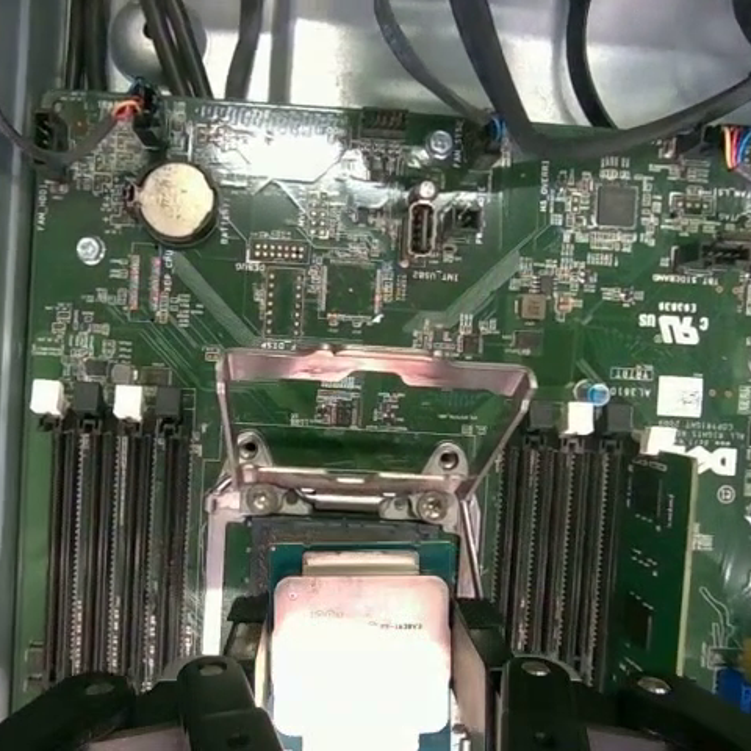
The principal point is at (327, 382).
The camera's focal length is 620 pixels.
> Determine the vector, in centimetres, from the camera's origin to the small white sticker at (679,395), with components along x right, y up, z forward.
10.3, -0.3, 17.8
